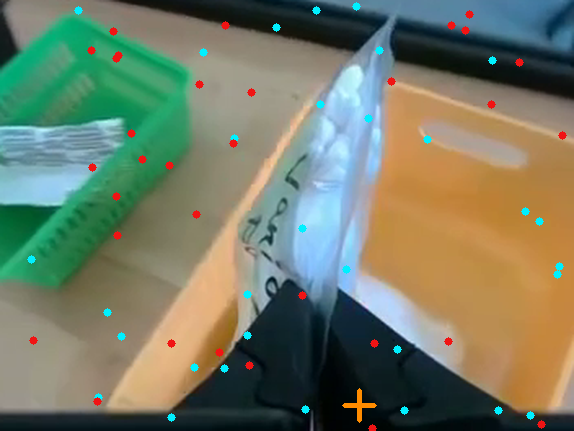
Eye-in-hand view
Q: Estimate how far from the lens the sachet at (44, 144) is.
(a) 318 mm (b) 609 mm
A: a
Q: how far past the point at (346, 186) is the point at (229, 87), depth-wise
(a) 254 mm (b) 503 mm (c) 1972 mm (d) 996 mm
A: a
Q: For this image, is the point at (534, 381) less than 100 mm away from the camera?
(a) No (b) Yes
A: a
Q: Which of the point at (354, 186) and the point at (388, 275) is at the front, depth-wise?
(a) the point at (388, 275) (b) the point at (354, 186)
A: b
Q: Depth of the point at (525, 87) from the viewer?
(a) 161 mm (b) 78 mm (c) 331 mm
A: c
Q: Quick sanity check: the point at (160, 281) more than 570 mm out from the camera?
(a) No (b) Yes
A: a
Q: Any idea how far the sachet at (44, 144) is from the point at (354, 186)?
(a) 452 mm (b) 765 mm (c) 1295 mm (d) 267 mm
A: d
